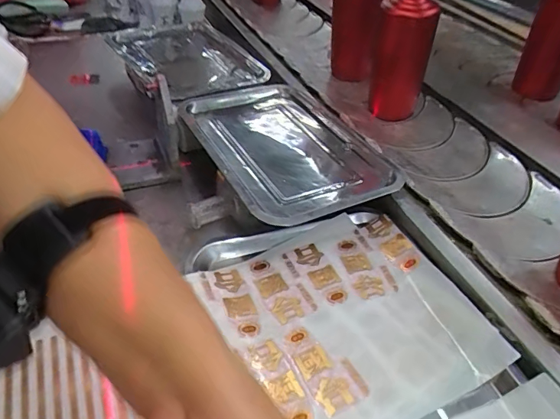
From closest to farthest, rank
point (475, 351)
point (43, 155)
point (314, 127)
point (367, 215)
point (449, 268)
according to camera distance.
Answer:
point (43, 155) → point (475, 351) → point (449, 268) → point (367, 215) → point (314, 127)

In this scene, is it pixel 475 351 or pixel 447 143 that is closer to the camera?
pixel 475 351

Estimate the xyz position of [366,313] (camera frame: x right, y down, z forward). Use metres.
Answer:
(0.091, 0.109, 0.448)

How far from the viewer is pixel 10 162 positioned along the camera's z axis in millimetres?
238

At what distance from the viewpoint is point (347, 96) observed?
2.449 feet

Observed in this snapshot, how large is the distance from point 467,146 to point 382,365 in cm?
37.0

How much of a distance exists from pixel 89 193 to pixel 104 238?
33 mm

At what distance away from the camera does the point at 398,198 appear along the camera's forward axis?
524 mm

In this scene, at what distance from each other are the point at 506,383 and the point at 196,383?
12.33 inches

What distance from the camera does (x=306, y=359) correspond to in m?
0.40

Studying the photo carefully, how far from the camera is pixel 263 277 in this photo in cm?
47.1

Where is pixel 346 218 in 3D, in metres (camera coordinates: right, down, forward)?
(0.083, 0.011, 0.536)

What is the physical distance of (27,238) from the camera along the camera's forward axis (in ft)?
0.76

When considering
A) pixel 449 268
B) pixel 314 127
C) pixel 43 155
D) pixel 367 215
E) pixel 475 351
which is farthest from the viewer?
pixel 314 127

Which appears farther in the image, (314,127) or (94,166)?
(314,127)

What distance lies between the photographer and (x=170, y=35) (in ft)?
2.72

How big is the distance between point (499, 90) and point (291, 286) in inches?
21.82

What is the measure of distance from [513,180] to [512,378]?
0.916 feet

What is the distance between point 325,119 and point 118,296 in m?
0.47

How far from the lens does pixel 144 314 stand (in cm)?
21.5

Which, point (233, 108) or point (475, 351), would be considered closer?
point (475, 351)

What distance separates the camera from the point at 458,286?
446 mm

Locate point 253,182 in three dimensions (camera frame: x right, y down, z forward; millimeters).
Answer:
(-33, -34, 535)
